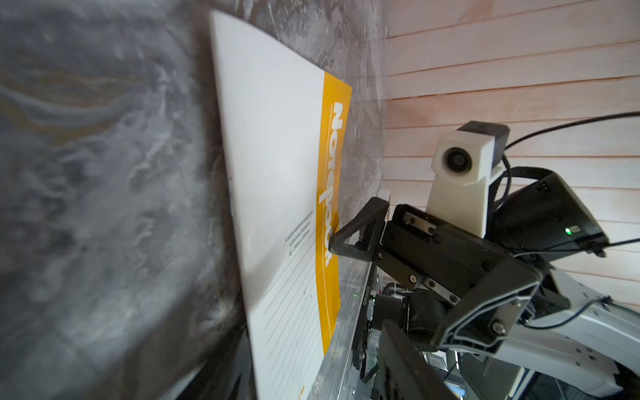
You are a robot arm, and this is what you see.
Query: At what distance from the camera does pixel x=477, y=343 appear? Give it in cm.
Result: 15.0 centimeters.
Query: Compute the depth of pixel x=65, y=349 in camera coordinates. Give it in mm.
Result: 45 millimeters.
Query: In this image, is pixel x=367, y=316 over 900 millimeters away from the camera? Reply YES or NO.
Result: NO.
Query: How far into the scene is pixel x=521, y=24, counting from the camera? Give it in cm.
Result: 41.4 centimeters.
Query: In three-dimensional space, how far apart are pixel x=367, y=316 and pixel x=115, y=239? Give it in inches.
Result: 17.3 inches.
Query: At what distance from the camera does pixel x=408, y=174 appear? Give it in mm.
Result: 609 millimeters.
